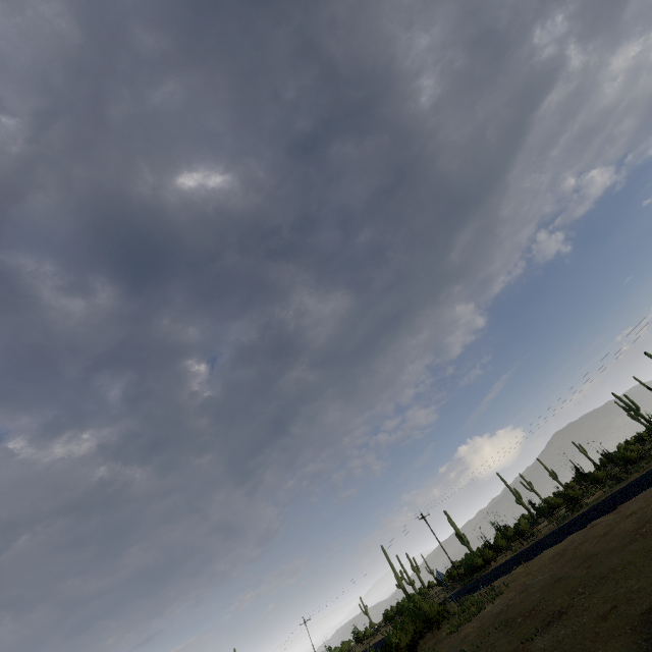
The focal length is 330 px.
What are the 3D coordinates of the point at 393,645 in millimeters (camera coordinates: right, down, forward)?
(4390, 20696, 21125)

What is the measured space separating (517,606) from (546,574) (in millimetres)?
2897

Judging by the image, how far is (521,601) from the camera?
16016 millimetres

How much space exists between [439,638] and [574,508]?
18308 millimetres

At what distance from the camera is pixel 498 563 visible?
112 ft

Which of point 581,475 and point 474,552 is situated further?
point 581,475

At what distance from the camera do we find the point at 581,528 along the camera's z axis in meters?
21.0

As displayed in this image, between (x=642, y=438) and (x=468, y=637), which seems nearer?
(x=468, y=637)

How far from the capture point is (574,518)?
27.7m

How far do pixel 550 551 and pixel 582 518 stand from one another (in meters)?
5.73

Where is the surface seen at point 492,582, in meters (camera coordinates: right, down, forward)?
(12.72, 19.56, 24.89)

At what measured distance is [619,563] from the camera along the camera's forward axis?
11.9 metres

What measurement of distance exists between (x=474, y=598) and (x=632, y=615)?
16786mm

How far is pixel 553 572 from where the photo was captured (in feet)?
54.9

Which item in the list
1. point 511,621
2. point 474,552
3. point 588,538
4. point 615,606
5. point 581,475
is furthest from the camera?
point 581,475

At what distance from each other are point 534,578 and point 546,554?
4.31 m

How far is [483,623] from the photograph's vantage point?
16906mm

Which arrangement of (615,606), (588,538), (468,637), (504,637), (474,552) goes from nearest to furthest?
1. (615,606)
2. (504,637)
3. (468,637)
4. (588,538)
5. (474,552)

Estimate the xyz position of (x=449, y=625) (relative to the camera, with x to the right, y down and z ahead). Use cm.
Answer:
(746, 1801, 1964)

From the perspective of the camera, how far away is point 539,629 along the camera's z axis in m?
11.6

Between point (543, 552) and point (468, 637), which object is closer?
point (468, 637)

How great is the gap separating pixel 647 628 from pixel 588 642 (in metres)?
1.93

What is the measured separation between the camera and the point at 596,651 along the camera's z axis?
7969mm
